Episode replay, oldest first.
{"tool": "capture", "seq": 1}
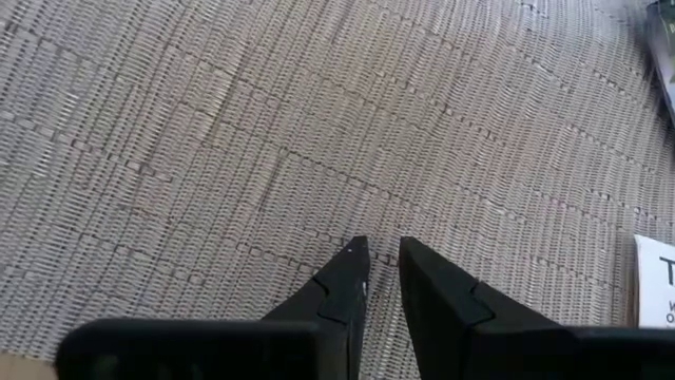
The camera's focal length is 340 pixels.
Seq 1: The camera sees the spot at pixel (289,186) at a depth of ten centimetres.
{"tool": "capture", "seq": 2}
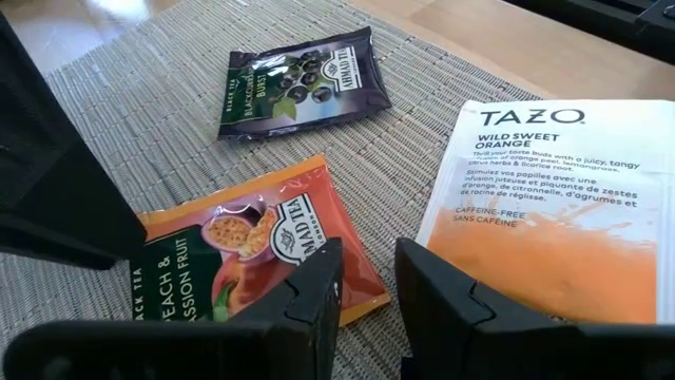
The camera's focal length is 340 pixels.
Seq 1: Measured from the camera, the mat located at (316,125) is eleven centimetres away.
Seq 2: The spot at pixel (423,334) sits eight centimetres from the camera.
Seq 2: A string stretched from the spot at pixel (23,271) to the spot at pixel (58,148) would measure ten centimetres.
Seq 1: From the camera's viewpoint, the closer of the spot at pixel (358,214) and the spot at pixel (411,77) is the spot at pixel (358,214).
